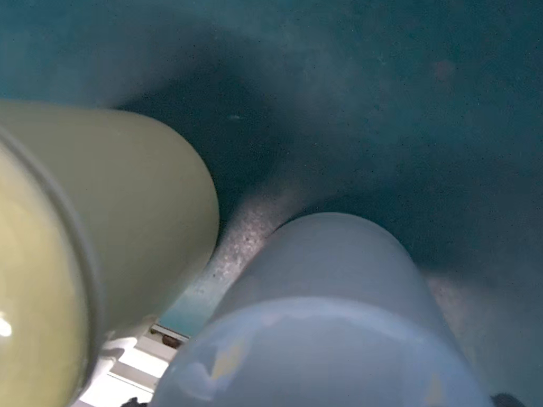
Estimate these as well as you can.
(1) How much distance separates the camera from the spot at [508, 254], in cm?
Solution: 14.1cm, roughly.
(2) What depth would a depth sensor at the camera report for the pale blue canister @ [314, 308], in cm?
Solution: I'd estimate 6.6cm.
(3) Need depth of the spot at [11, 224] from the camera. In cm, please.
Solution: Roughly 7.6cm.
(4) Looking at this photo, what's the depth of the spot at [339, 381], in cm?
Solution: Estimated at 6.2cm.
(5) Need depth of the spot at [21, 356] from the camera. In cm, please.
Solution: Maybe 7.9cm.
